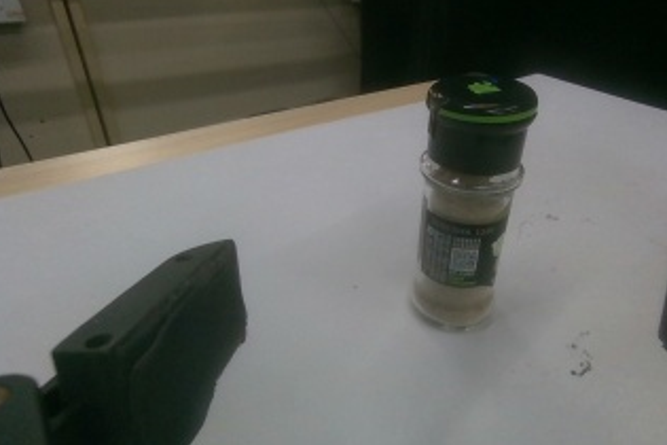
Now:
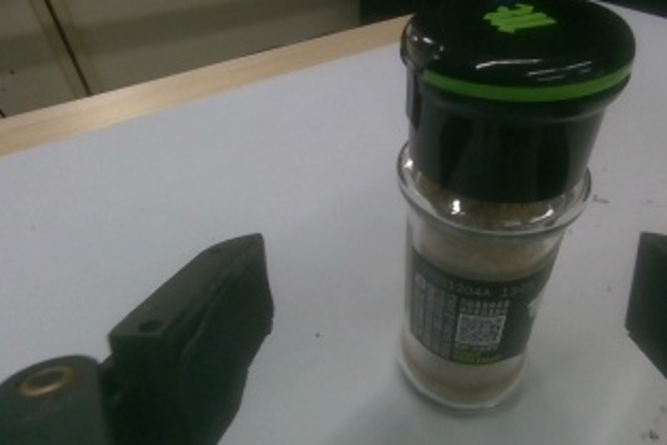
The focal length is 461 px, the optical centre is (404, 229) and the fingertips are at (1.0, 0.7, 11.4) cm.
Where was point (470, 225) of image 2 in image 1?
[460, 188]
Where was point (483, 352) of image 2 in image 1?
[466, 277]
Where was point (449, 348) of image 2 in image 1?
[446, 275]
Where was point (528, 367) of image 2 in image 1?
[495, 305]
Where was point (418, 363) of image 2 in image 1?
[425, 295]
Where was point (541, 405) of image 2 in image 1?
[503, 328]
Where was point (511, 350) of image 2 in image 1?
[483, 281]
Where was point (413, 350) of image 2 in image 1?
[422, 285]
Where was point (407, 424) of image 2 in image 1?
[417, 339]
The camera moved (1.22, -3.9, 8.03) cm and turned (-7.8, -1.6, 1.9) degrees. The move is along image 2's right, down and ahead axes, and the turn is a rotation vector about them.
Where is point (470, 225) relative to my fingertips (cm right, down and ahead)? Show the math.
In image 1: (460, 188)
Lens distortion: small
Corrected for the turn = (460, 188) rotated by (7.8, 1.6, -1.9) degrees = (472, 121)
Disparity in y = 121 − 225 = -104 px
Pixels from centre = 121 − 229 = -108 px
Depth = (focal length × move down − pixels from centre × move ahead) ÷ disparity = (461 × (-3.9) − (-108) × 8.03) ÷ (-104) = (-1797.9 − (-867.24)) ÷ (-104) = -930.66 ÷ (-104) = 8.9 cm
Right of the camera = (x − centre x) × depth ÷ focal length = (470 − 404) × 8.9 ÷ 461 = 1.3 cm
Down from the camera = (y − centre y) × depth ÷ focal length = (225 − 229) × 8.9 ÷ 461 = -0.1 cm
From the fingertips = (right, down, depth) − fingertips = (1.3, -0.1, 8.9) − (1.0, 0.7, 11.4) = (0.3, -0.8, -2.5) cm
Would closing now pinch that exact spot? maybe
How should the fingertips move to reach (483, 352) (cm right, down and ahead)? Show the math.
In image 1: (466, 277)
Lens distortion: small
Corrected for the turn = (466, 277) rotated by (7.8, 1.6, -1.9) degrees = (479, 212)
Disparity in y = 212 − 352 = -140 px
Pixels from centre = 212 − 229 = -17 px
Depth = (focal length × move down − pixels from centre × move ahead) ÷ disparity = (461 × (-3.9) − (-17) × 8.03) ÷ (-140) = (-1797.9 − (-136.51)) ÷ (-140) = -1661.39 ÷ (-140) = 11.9 cm
Right of the camera = (x − centre x) × depth ÷ focal length = (483 − 404) × 11.9 ÷ 461 = 2.0 cm
Down from the camera = (y − centre y) × depth ÷ focal length = (352 − 229) × 11.9 ÷ 461 = 3.2 cm
From the fingertips = (right, down, depth) − fingertips = (2.0, 3.2, 11.9) − (1.0, 0.7, 11.4) = (1.0, 2.5, 0.5) cm
Would closing now pinch that exact spot? no
